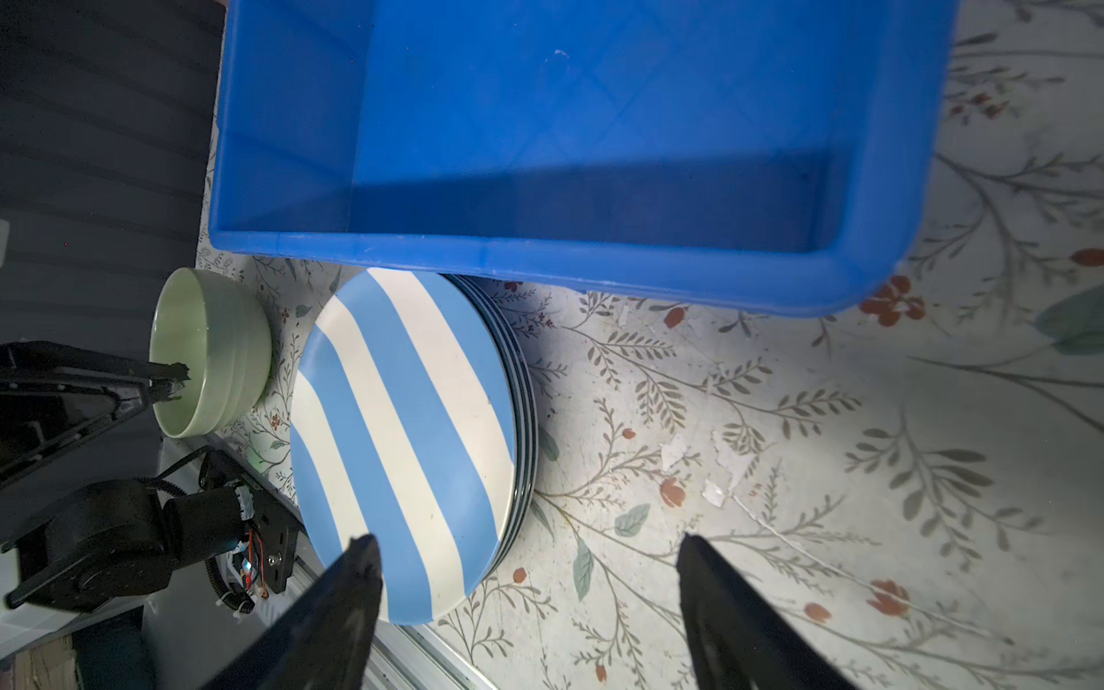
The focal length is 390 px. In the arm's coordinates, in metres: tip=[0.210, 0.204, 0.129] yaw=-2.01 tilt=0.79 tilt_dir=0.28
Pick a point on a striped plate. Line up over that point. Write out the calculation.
Striped plate: at (404, 432)
Going straight down, the gripper lands at: (658, 465)
Error right in the image ≈ -0.147 m
Error up in the image ≈ 0.009 m
Image right, in the arm's axes = (cos(yaw), sin(yaw)) = (cos(-2.01), sin(-2.01)) = (-0.425, -0.905)
Image up, in the arm's axes = (-sin(yaw), cos(yaw)) = (0.905, -0.425)
Move = error right × image right + error up × image up = -0.147 × (-0.425, -0.905) + 0.009 × (0.905, -0.425) = (0.071, 0.129) m
Goal = tip + move = (0.210, 0.204) + (0.071, 0.129) = (0.281, 0.333) m
Length of the move = √(0.071² + 0.129²) = 0.147 m
Lined up before moving (within 0.02 m)? 0.147 ≥ 0.02, so no
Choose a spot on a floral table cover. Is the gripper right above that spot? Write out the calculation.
Floral table cover: at (899, 427)
Going straight down, the gripper lands at: (658, 465)
Error right in the image ≈ 0.091 m
Error up in the image ≈ 0.023 m
Image right, in the arm's axes = (cos(yaw), sin(yaw)) = (cos(-2.01), sin(-2.01)) = (-0.425, -0.905)
Image up, in the arm's axes = (-sin(yaw), cos(yaw)) = (0.905, -0.425)
Move = error right × image right + error up × image up = 0.091 × (-0.425, -0.905) + 0.023 × (0.905, -0.425) = (-0.018, -0.092) m
Goal = tip + move = (0.210, 0.204) + (-0.018, -0.092) = (0.192, 0.112) m
Length of the move = √((-0.018)² + (-0.092)²) = 0.094 m
Lined up (within 0.02 m)? 0.094 ≥ 0.02, so no
